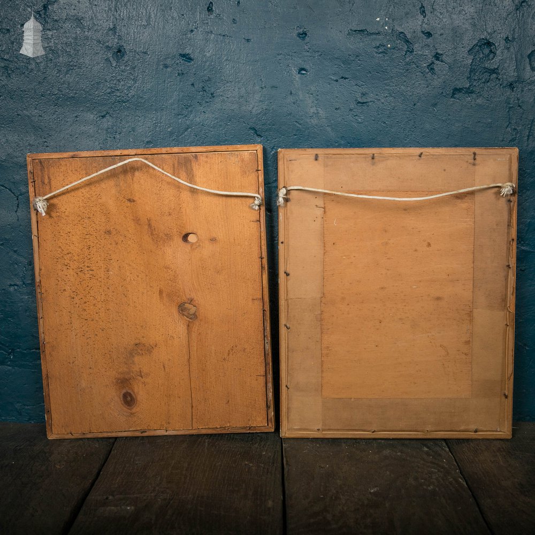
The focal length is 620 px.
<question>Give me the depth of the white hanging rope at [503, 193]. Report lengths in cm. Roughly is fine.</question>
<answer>91 cm</answer>
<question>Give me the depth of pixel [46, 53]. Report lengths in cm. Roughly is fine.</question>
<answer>95 cm</answer>
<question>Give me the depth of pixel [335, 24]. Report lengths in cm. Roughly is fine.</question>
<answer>94 cm</answer>
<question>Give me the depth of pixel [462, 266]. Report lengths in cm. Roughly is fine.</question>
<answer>93 cm</answer>
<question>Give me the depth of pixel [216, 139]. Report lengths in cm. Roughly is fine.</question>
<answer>97 cm</answer>
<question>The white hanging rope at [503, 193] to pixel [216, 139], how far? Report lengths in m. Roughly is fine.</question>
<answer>0.44 m</answer>
